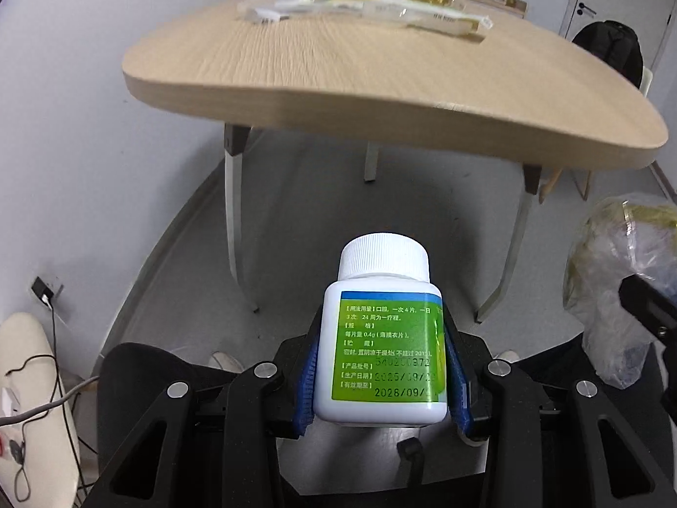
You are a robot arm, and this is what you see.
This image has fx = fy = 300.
<question>If you stuck a marker halfway between the green label at (389,356) and the white shoe at (218,361), which side of the marker would the white shoe at (218,361) be on, right or left?</question>
<answer>left</answer>
<question>To drag the white shoe at (218,361) away from the pale table leg at (506,275), should I pull it rightward in the picture?</question>
<answer>no</answer>
<question>Assuming the green label at (389,356) and the white shoe at (218,361) were identical in real size, which would cover fewer pixels, the green label at (389,356) or the white shoe at (218,361)?</question>
<answer>the white shoe</answer>
<question>If a sheet were pulled sideways across the picture so it covered the green label at (389,356) before the pale table leg at (506,275), which side would it come from, left or right?</question>
<answer>left</answer>
<question>If the items were listed from top to bottom as they appear in the image, would the white shoe at (218,361) come before the pale table leg at (506,275)?</question>
<answer>no</answer>
